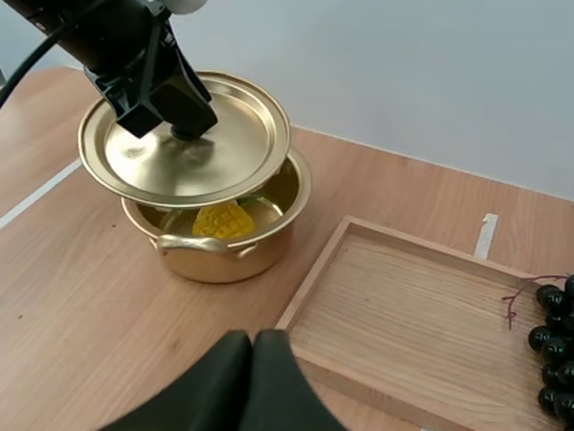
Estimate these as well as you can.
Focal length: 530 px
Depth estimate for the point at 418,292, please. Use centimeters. 44.8
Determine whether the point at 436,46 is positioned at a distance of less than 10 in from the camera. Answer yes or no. No
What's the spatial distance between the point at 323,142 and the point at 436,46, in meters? 0.179
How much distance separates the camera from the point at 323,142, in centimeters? 63.0
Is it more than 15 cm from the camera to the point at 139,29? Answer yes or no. Yes
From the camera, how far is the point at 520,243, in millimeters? 500
